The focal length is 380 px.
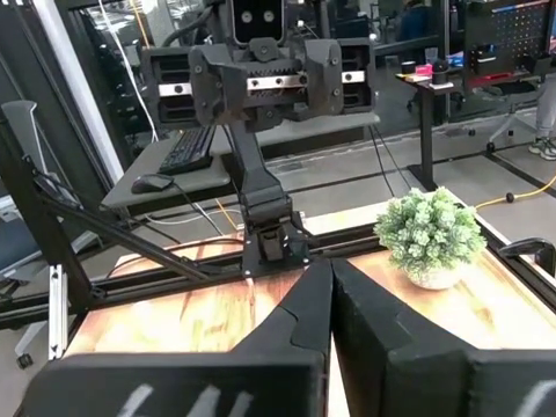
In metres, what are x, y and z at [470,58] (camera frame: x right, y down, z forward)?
(1.076, -0.836, 2.014)

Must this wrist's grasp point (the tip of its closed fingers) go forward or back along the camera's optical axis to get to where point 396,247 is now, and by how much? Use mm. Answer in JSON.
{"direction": "forward", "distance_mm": 422}

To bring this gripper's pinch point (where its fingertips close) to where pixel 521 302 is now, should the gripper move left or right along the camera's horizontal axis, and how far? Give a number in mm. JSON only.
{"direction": "right", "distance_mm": 325}

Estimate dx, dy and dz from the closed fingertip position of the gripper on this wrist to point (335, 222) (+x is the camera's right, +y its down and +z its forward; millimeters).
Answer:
(107, 12, 687)

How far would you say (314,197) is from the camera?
288.6 cm

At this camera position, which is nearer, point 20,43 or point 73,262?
point 73,262

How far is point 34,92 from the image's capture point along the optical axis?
9.168 ft

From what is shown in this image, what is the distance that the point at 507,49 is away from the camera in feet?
6.539

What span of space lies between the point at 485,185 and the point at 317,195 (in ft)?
3.975

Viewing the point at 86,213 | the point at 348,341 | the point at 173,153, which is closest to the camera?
the point at 348,341

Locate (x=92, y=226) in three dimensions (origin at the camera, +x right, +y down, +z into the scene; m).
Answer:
(-0.303, 0.029, 0.629)

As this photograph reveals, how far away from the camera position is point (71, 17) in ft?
10.408

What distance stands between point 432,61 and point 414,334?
2.776 metres

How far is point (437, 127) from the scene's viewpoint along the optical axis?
363.2cm

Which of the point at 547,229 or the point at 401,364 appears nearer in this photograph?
the point at 401,364

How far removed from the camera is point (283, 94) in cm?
29.0

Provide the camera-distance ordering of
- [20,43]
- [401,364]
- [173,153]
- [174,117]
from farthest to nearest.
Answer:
[20,43]
[173,153]
[174,117]
[401,364]

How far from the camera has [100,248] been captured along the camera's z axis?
266.1 cm

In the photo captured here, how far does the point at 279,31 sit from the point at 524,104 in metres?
3.949

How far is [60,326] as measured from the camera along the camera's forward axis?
634 mm

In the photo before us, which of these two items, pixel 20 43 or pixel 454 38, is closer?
pixel 20 43

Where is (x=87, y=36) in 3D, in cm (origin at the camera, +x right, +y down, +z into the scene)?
(-164.3, -149.0, 330.7)

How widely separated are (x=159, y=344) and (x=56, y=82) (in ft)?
10.090

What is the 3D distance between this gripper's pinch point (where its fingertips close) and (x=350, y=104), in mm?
235

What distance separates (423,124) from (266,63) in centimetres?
252.8

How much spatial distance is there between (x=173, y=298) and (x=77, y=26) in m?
3.386

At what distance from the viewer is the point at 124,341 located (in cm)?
60.8
